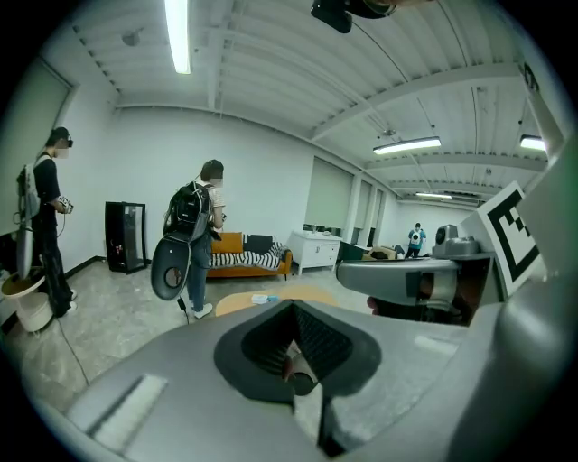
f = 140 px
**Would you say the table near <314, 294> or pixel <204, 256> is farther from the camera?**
the table near <314, 294>

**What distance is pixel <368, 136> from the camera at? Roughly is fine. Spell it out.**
two hundred nine centimetres

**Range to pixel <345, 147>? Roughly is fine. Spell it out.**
two hundred seventy-two centimetres

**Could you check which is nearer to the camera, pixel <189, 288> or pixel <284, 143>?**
pixel <189, 288>

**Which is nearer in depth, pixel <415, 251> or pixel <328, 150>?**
pixel <328, 150>

